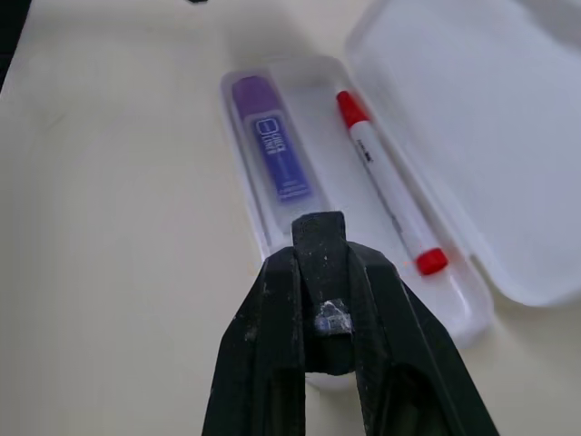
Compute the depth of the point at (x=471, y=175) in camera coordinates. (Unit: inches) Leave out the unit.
6.9
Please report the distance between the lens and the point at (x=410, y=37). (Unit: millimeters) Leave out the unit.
212
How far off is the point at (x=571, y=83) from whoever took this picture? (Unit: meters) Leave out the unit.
0.146
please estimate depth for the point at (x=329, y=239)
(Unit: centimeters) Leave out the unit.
9.2
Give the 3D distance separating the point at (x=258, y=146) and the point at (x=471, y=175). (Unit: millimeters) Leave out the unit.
113
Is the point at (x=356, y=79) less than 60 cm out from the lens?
yes
